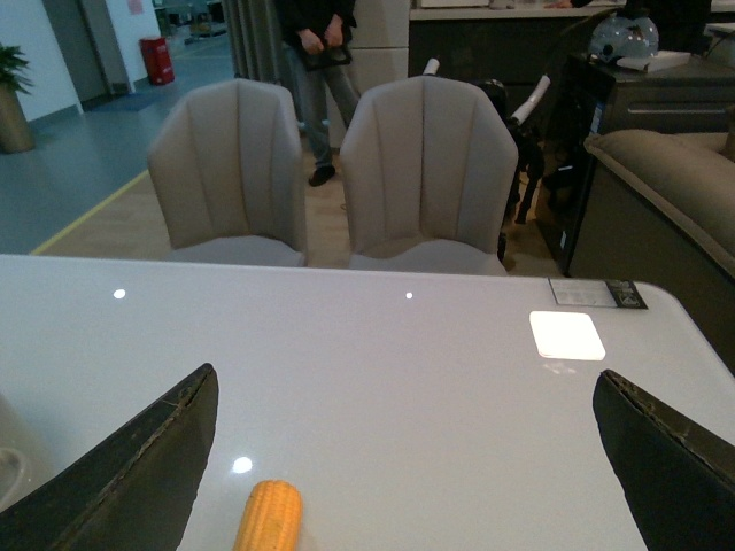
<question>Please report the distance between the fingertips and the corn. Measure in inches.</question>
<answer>13.2 inches</answer>
